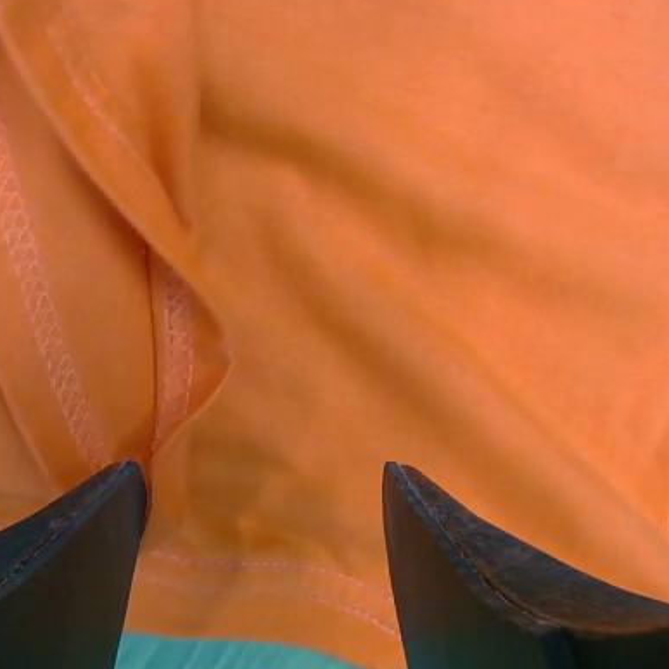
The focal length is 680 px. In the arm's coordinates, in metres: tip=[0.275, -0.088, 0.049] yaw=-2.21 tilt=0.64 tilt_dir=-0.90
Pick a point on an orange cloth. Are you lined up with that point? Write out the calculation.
Orange cloth: at (251, 324)
Where the gripper would land if lowered straight down: (242, 424)
Gap right in the image ≈ 0.003 m
Gap up in the image ≈ 0.027 m
Image right, in the arm's axes = (cos(yaw), sin(yaw)) = (cos(-2.21), sin(-2.21)) = (-0.597, -0.803)
Image up, in the arm's axes = (-sin(yaw), cos(yaw)) = (0.803, -0.597)
Move = gap right × image right + gap up × image up = 0.003 × (-0.597, -0.803) + 0.027 × (0.803, -0.597) = (0.020, -0.019) m
New position = tip + move = (0.275, -0.088) + (0.020, -0.019) = (0.295, -0.107) m
Length of the move = √(0.020² + (-0.019)²) = 0.028 m
Lined up (within 0.02 m)? 0.028 ≥ 0.02, so no
